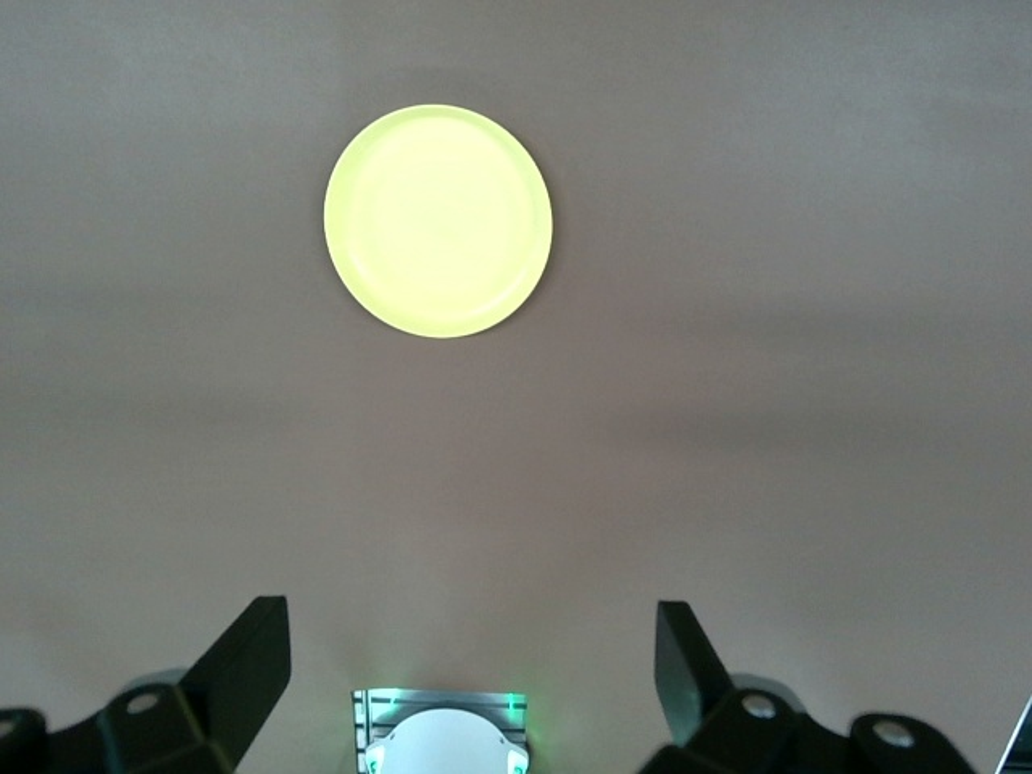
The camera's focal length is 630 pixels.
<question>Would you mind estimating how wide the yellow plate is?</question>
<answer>approx. 184 mm</answer>
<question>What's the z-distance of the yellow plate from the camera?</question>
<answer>approx. 515 mm</answer>
